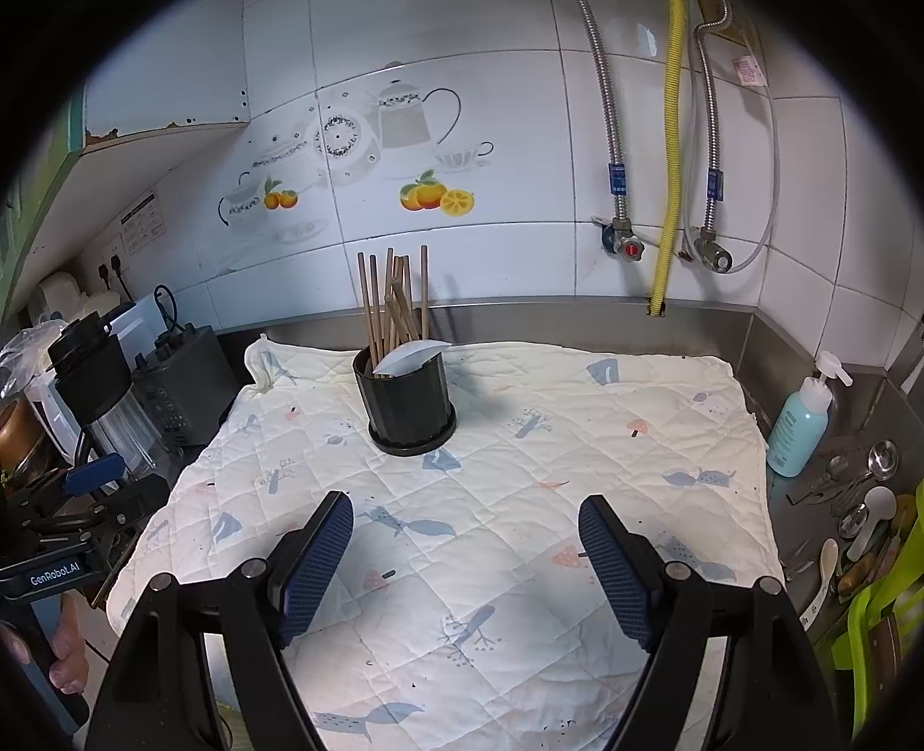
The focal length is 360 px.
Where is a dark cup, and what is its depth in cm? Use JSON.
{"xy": [412, 413], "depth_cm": 38.9}
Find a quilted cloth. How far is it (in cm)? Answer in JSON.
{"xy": [466, 624], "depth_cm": 25.0}
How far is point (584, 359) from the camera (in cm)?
48.0
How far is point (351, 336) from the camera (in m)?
0.54
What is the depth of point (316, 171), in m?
0.40
